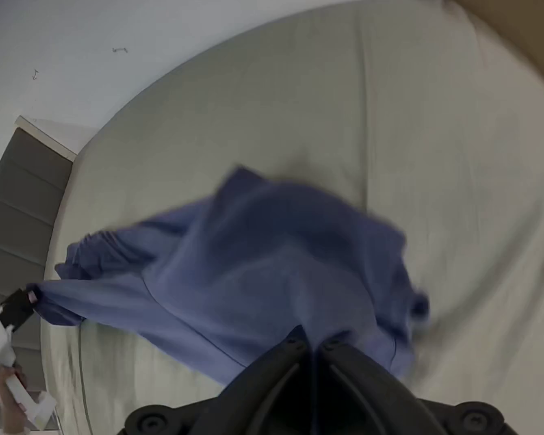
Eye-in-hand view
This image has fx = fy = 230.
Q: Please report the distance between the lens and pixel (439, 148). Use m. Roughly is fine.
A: 0.16 m
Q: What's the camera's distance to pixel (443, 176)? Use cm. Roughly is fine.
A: 15 cm
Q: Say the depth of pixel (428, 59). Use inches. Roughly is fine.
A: 8 in
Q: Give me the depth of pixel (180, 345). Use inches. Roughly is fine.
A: 8 in
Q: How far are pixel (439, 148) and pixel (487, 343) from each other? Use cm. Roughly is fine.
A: 17 cm
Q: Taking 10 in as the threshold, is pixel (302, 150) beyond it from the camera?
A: no
